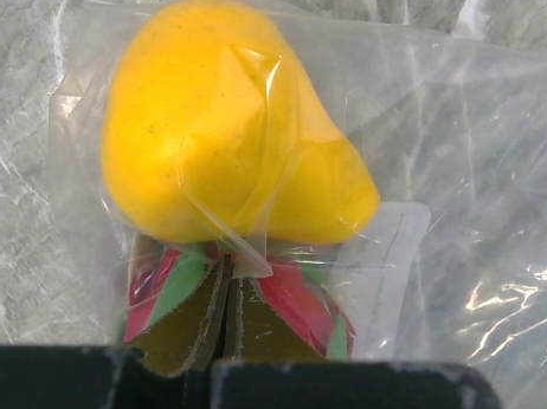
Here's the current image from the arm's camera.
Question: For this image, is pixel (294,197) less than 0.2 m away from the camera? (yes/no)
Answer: yes

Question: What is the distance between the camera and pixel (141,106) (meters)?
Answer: Pixel (141,106) sits about 0.116 m away.

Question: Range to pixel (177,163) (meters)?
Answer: Somewhere near 0.115 m.

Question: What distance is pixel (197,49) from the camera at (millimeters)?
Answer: 119 mm or so.

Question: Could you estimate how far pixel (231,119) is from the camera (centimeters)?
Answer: Estimated at 11.7 cm.

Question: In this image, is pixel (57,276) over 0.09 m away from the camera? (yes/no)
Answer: yes

